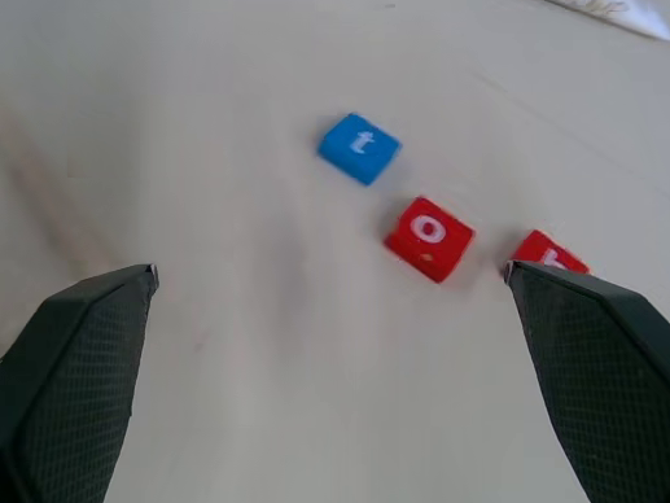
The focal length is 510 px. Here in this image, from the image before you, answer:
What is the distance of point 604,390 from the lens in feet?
0.241

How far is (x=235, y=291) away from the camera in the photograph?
193 millimetres

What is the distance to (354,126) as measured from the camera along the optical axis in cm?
25.3

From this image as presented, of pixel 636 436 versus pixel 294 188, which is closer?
pixel 636 436

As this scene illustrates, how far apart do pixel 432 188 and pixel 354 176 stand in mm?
41

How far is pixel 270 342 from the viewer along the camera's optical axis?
0.185 m

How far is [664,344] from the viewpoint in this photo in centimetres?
6.8

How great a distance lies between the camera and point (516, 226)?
0.256m

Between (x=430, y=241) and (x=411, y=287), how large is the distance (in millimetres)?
22

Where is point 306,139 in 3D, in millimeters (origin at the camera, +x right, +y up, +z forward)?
(-14, 56, 254)

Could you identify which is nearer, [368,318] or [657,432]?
[657,432]

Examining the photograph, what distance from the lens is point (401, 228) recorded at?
0.221 m

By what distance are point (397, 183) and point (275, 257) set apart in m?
0.079

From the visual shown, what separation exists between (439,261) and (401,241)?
18 millimetres

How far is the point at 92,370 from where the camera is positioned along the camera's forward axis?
0.232 ft

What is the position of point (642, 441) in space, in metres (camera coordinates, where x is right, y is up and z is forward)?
(0.039, -0.024, 0.066)

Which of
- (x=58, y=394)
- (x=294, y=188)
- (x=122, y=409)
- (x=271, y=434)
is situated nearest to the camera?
(x=58, y=394)

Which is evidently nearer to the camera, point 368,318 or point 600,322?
point 600,322

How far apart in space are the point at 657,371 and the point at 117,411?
7.7 cm

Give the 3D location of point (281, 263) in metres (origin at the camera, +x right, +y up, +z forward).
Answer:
(-0.022, -0.005, 0.206)

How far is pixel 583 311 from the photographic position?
0.079 metres

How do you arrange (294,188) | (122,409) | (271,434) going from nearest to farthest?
(122,409)
(271,434)
(294,188)
